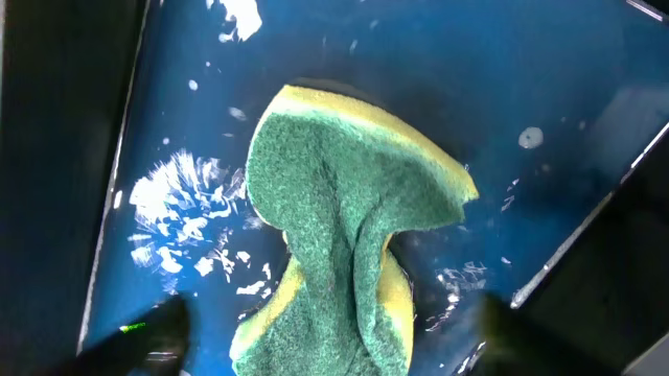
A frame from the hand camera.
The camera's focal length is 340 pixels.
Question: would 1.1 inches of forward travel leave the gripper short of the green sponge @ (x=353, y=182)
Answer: no

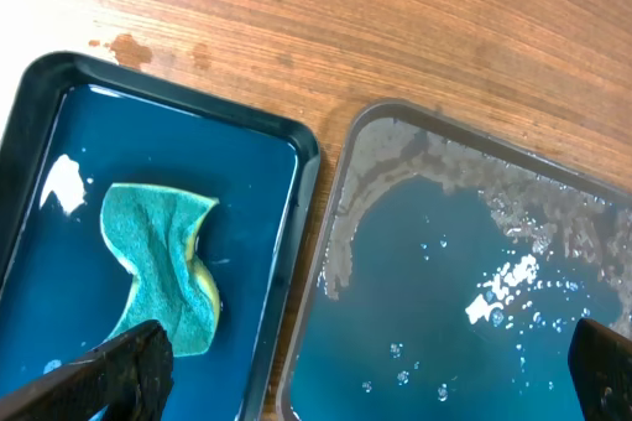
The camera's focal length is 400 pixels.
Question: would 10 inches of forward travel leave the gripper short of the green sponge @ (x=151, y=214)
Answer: no

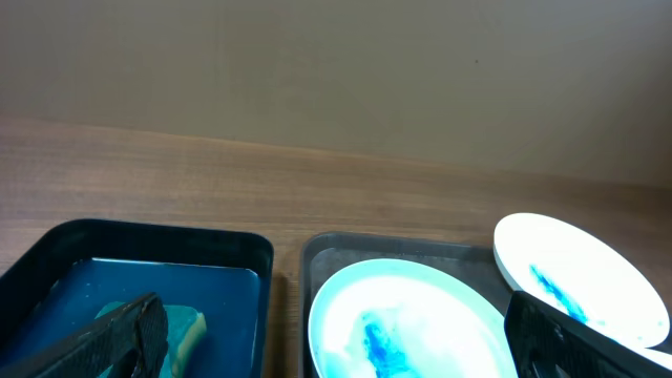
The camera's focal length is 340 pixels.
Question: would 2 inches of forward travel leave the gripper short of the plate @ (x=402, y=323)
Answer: yes

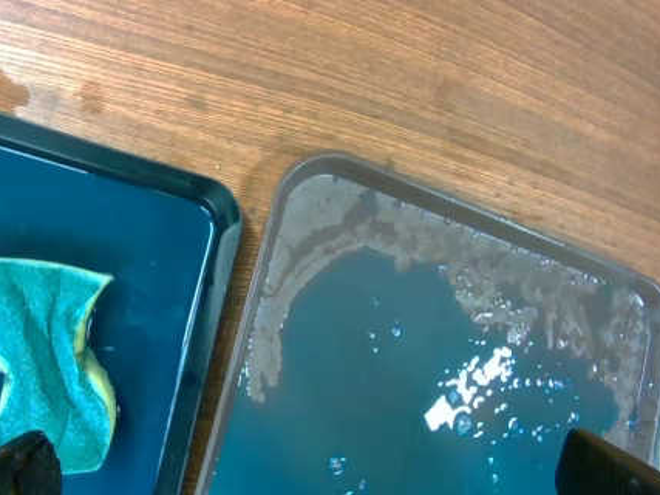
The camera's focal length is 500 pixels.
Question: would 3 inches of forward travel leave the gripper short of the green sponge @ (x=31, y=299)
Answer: yes

